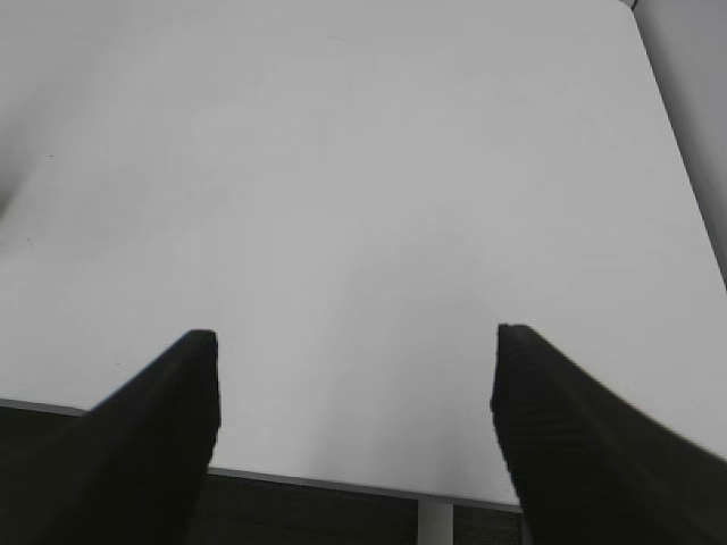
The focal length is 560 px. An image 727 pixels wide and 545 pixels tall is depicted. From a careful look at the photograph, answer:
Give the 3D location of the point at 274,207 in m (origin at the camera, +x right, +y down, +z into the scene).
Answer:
(-0.076, -0.037, 0.457)

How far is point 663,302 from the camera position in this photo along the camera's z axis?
429 mm

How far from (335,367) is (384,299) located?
0.065 meters

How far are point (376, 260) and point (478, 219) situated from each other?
97 mm

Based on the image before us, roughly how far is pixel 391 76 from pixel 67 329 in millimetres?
374

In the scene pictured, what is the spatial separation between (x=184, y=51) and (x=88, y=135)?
0.459ft

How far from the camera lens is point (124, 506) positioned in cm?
7.4

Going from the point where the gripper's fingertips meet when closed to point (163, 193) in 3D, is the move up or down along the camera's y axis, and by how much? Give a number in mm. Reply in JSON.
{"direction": "up", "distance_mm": 73}

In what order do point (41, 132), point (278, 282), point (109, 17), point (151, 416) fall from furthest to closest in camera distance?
1. point (109, 17)
2. point (41, 132)
3. point (278, 282)
4. point (151, 416)

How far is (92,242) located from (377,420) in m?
0.253

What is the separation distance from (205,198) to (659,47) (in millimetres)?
534

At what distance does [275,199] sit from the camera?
0.462 metres

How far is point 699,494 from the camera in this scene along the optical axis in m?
0.063

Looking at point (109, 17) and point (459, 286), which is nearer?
point (459, 286)

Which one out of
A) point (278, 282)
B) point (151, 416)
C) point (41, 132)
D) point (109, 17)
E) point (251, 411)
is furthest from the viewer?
point (109, 17)

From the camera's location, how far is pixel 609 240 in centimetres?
46.1

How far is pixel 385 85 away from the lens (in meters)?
0.559

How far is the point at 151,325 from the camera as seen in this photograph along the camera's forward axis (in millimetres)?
389

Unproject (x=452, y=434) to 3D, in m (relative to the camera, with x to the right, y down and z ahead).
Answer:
(0.055, 0.117, 0.359)

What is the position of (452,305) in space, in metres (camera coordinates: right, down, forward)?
(0.064, 0.040, 0.414)

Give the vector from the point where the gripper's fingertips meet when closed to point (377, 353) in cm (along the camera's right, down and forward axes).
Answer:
(0.9, 4.6, 26.7)

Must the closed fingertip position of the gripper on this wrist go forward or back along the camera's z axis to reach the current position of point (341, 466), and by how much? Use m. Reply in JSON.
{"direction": "forward", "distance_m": 0.222}

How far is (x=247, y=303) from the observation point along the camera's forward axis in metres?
0.403

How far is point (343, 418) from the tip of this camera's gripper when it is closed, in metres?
0.253

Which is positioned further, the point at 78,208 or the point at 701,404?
the point at 78,208

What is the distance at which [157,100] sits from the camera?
52.2 centimetres

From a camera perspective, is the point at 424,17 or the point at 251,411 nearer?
the point at 251,411
